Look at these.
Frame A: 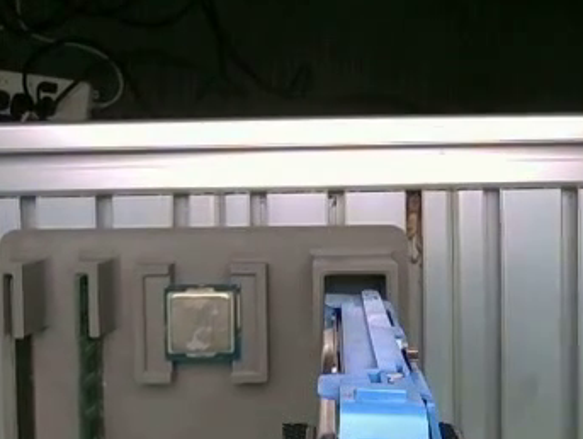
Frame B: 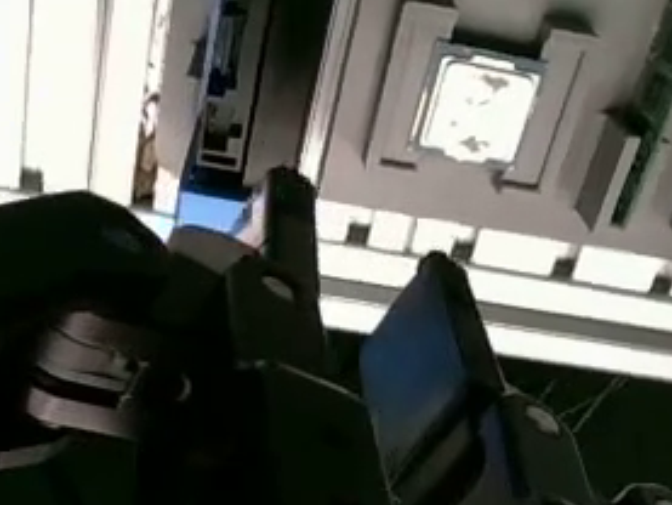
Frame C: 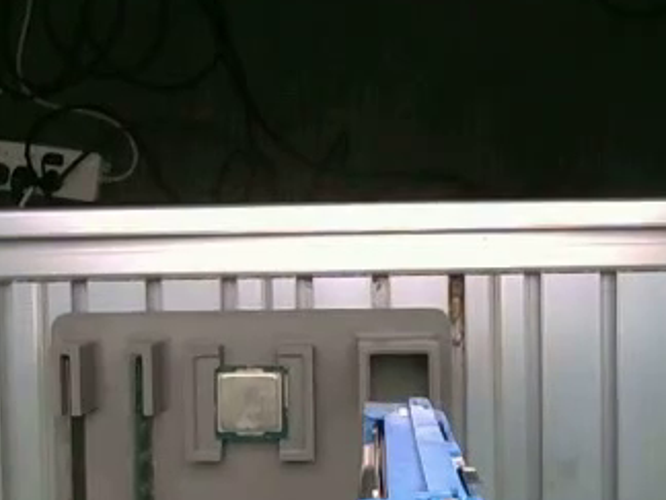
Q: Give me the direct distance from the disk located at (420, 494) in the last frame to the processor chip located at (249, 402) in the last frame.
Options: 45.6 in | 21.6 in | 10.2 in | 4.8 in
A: 10.2 in
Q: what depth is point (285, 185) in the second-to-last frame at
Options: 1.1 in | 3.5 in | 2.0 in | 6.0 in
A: 6.0 in
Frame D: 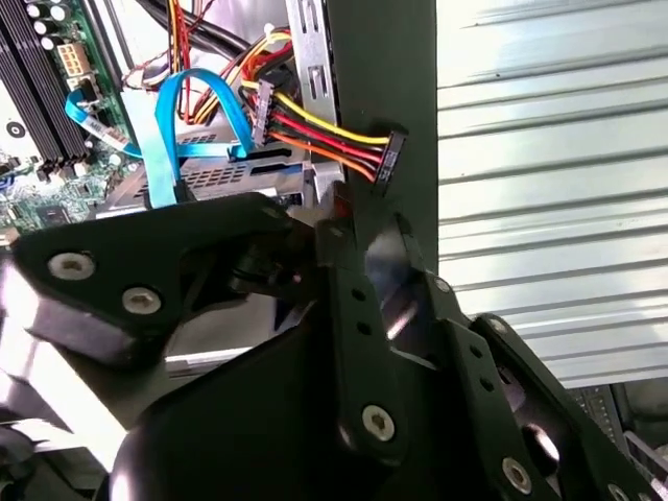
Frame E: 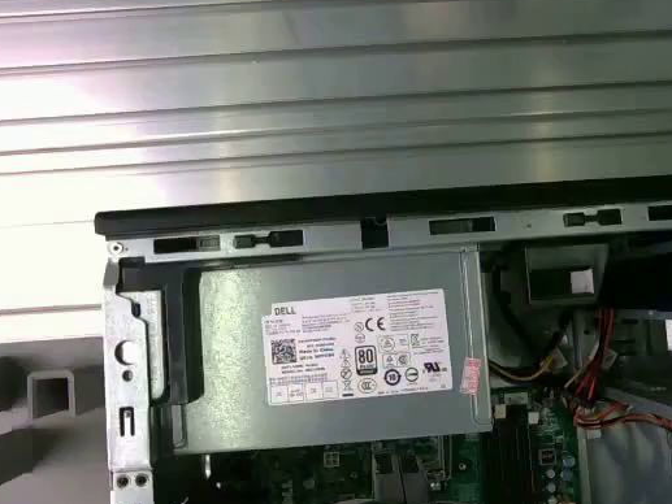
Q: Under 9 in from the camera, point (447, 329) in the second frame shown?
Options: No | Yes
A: Yes
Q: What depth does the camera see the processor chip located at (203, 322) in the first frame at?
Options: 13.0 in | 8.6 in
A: 13.0 in
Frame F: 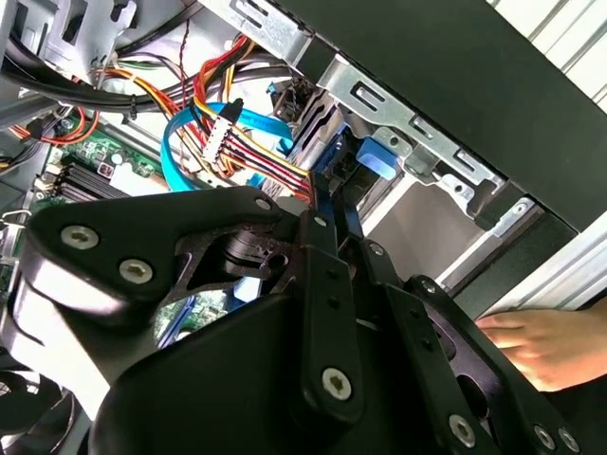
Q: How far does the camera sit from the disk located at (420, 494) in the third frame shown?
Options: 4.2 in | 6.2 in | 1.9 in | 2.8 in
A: 6.2 in
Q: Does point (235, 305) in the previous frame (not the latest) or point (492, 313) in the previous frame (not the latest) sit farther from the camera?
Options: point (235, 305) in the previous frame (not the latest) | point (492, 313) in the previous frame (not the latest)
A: point (492, 313) in the previous frame (not the latest)
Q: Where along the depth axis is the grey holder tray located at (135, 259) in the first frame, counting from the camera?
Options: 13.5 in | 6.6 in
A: 13.5 in
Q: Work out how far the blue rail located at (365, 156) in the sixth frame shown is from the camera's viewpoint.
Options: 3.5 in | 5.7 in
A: 5.7 in
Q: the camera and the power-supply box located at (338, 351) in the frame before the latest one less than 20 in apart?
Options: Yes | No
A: Yes
